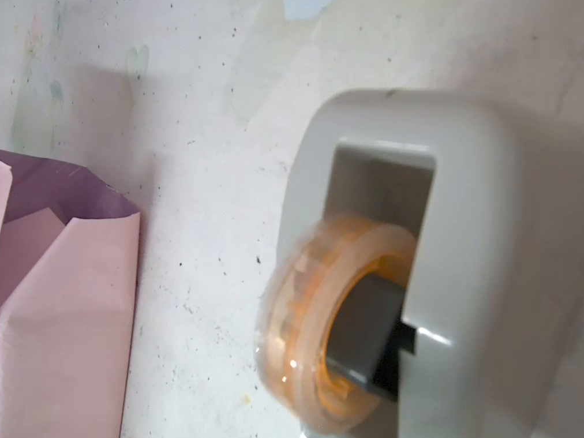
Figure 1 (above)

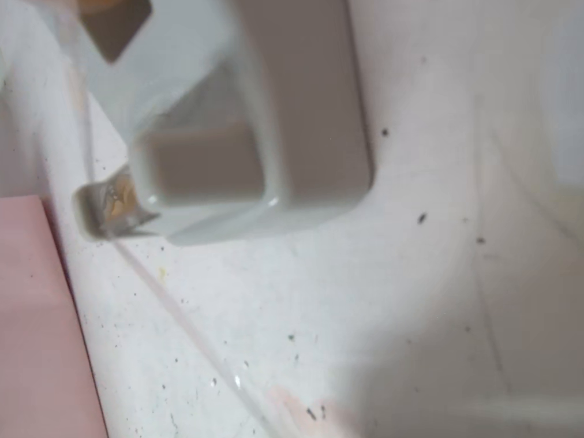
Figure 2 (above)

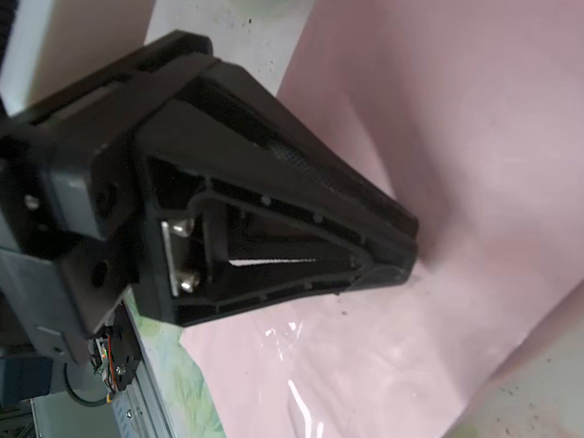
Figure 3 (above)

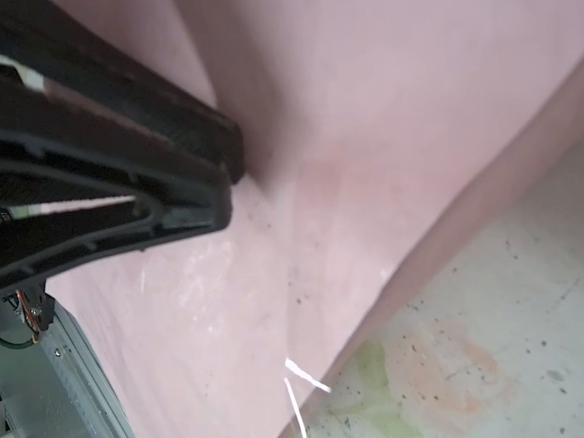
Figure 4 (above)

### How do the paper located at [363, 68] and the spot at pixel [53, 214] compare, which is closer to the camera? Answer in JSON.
{"answer": "paper located at [363, 68]"}

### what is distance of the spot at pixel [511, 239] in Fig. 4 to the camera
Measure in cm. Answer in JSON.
{"answer_cm": 12.3}

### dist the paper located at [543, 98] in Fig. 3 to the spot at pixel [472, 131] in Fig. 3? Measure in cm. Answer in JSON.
{"answer_cm": 1.8}

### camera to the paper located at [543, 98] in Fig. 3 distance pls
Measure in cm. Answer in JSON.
{"answer_cm": 9.4}

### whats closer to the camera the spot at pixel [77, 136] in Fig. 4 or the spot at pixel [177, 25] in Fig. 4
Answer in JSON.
{"answer": "spot at pixel [77, 136] in Fig. 4"}

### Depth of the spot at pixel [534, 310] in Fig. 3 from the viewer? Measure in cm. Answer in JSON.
{"answer_cm": 9.3}

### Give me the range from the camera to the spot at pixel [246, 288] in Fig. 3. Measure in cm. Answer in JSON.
{"answer_cm": 12.3}

